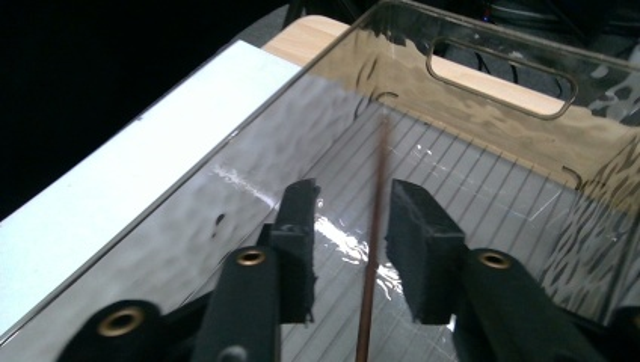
Measured from the camera, point (545,261) is 17.5 cm away.
Seen from the camera, point (36,278) lies at a depth of 21.1 cm.
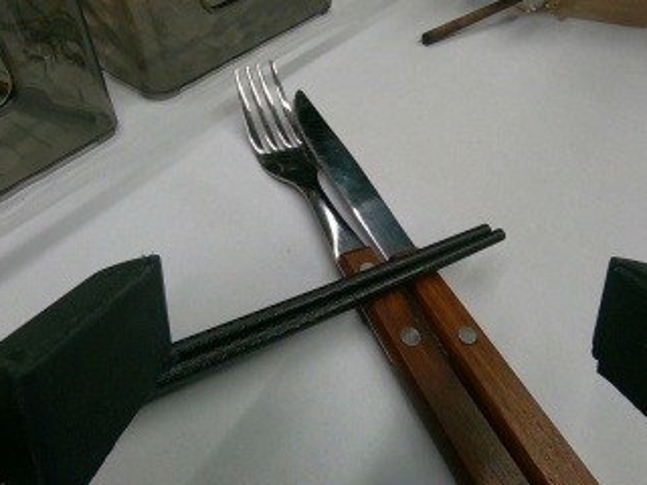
Measured from the camera, point (221,378) is 13.1 cm away.
Seen from the camera, point (441,225) lies at a depth of 17.7 cm.
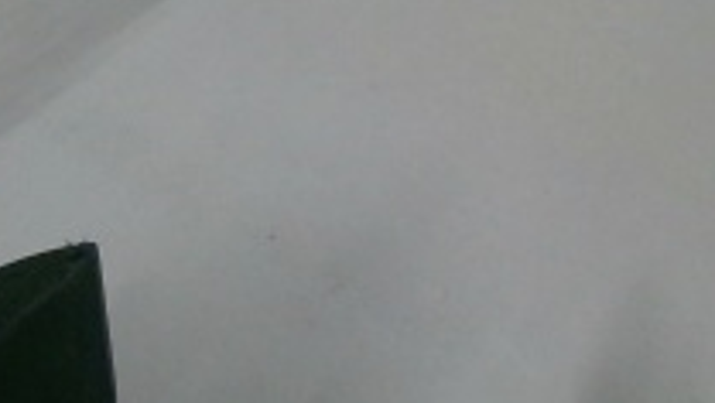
Measured from the camera, point (477,394) is 13.6 cm away.
Seen from the camera, point (600,332) lies at a depth of 14.5 cm.
